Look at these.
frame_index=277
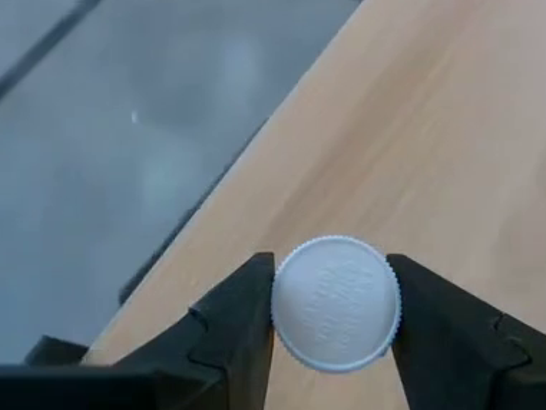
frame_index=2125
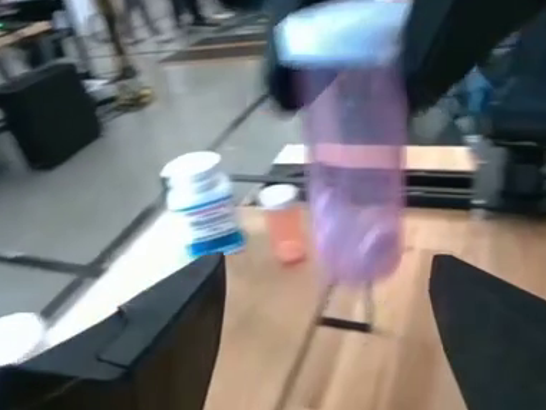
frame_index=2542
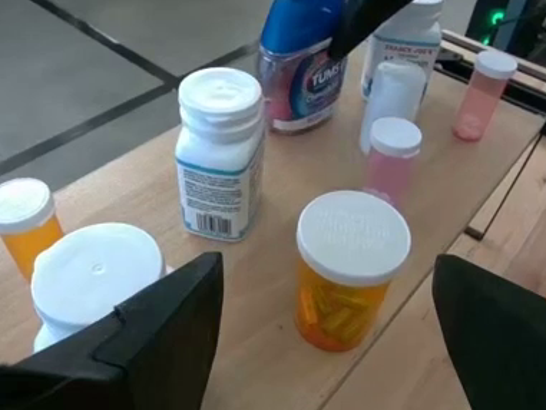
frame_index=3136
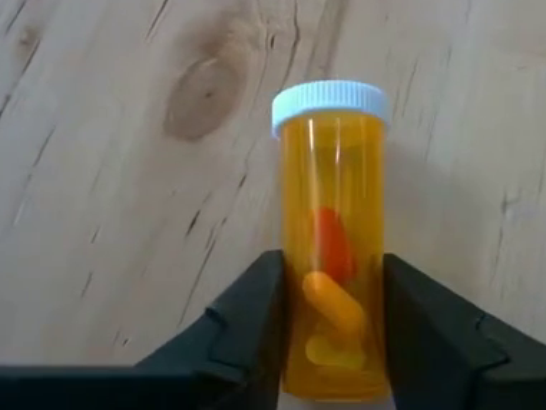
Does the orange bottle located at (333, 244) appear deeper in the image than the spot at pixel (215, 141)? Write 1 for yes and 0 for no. 0
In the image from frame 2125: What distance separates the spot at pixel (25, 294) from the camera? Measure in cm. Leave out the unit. 212.3
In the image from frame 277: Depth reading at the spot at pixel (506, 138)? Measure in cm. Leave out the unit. 20.5
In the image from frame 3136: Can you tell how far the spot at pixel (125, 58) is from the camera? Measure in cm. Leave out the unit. 12.1
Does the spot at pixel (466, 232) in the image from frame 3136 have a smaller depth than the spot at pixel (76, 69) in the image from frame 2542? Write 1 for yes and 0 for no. 1
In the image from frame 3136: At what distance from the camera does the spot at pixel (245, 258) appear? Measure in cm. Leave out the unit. 11.1
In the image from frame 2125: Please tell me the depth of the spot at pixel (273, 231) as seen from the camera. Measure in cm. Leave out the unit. 36.8
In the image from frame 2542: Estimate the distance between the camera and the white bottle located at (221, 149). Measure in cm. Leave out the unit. 22.1
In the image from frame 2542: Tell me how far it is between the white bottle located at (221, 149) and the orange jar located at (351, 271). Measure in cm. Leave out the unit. 8.9
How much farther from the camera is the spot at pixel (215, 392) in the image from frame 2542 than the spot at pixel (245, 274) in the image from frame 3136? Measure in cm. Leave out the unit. 11.1
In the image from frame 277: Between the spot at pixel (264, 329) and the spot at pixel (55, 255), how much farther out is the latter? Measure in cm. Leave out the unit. 124.0
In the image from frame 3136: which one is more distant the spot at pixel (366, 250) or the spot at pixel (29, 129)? spot at pixel (29, 129)
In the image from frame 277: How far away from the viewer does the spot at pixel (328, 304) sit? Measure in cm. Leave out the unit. 8.7
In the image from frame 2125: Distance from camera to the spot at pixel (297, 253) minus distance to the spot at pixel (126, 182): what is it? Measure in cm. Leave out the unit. -253.2
